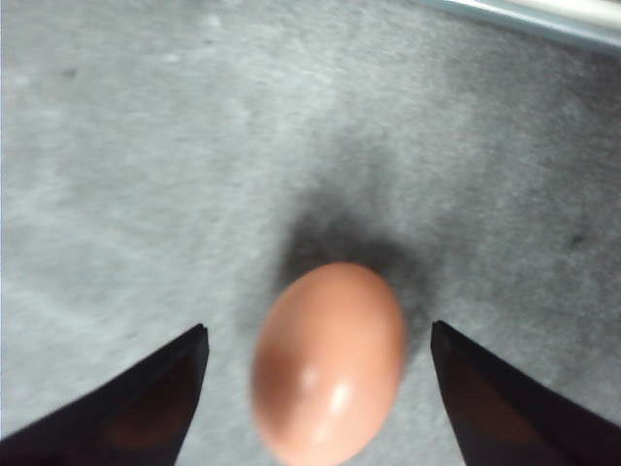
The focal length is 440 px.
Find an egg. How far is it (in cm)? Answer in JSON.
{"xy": [331, 353], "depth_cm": 11.3}
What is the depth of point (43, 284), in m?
0.171
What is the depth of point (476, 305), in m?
0.143
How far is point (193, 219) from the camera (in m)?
0.161
